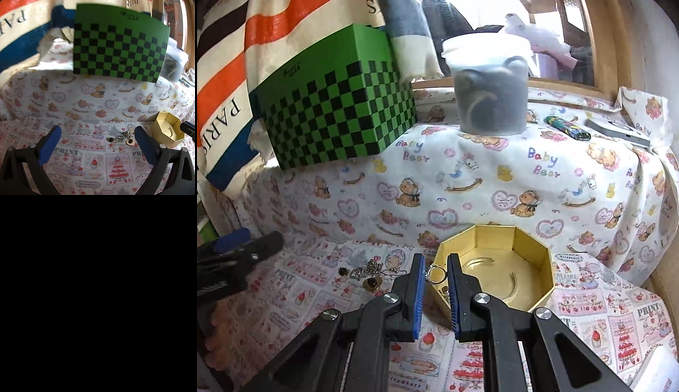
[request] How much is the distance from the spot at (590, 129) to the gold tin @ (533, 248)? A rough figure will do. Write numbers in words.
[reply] Six inches.
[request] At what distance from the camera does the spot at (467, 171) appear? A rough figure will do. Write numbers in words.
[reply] Eight inches.
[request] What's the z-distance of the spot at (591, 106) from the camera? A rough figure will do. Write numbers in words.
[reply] Nine inches.
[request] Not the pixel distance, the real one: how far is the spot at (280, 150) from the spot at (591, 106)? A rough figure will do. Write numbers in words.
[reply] Eighteen inches.
